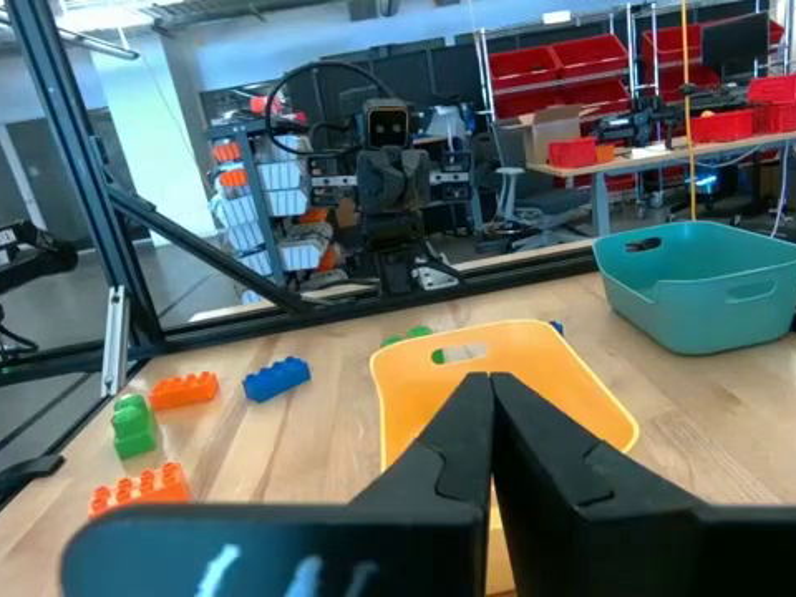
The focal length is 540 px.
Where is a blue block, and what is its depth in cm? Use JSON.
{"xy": [287, 373], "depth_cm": 55.2}
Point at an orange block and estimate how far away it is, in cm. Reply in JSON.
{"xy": [158, 486], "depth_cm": 38.8}
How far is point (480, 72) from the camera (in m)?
3.854
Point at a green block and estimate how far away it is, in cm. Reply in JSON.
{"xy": [131, 417], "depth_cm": 47.5}
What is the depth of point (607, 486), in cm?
6.1
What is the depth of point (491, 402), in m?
0.089
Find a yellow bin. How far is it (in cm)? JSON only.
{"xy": [529, 354], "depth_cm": 41.1}
